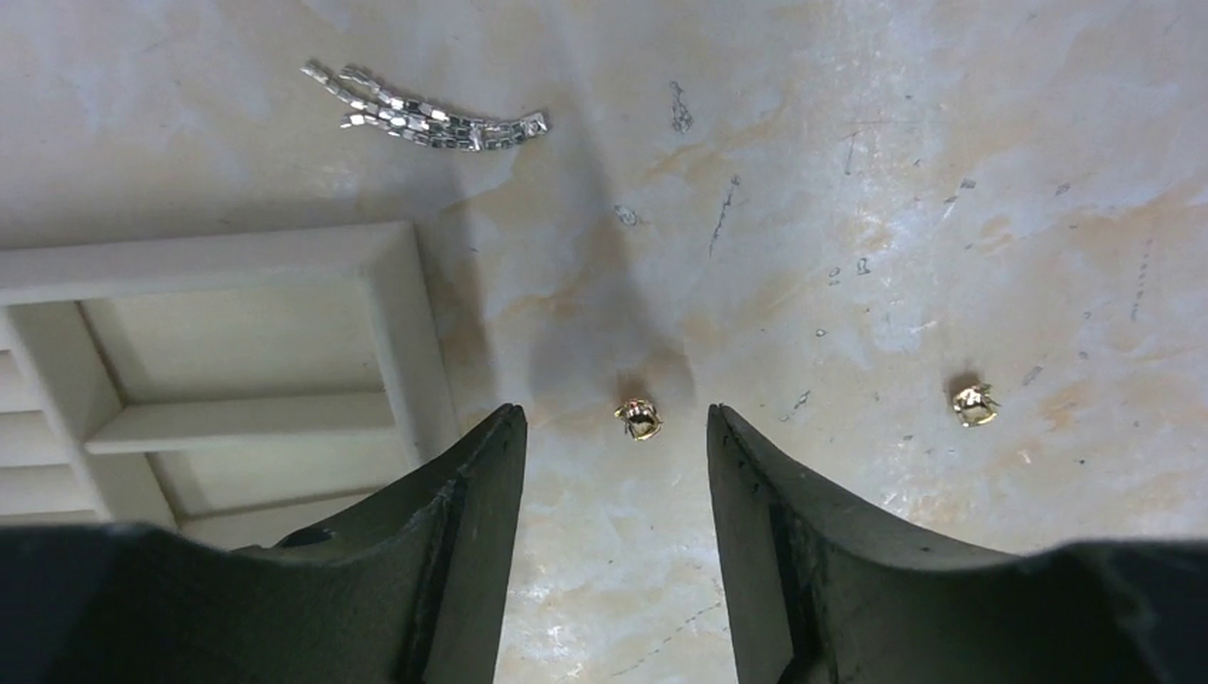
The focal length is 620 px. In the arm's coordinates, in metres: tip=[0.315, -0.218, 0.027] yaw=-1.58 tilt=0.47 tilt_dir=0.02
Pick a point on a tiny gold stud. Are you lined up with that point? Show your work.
Tiny gold stud: at (638, 421)
Where the gripper would land: (615, 395)
Offset right in the picture ≈ 0.007 m
Offset up in the picture ≈ -0.008 m
Picture right, in the arm's axes = (cos(yaw), sin(yaw)) = (cos(-1.58), sin(-1.58)) = (-0.009, -1.000)
Picture up, in the arm's axes = (-sin(yaw), cos(yaw)) = (1.000, -0.009)
Move = offset right × picture right + offset up × picture up = 0.007 × (-0.009, -1.000) + (-0.008) × (1.000, -0.009) = (-0.008, -0.007) m
Goal = tip + move = (0.315, -0.218) + (-0.008, -0.007) = (0.307, -0.225) m
Distance to move = √((-0.008)² + (-0.007)²) = 0.011 m
Lined up (within 0.02 m)? 0.011 < 0.02, so yes
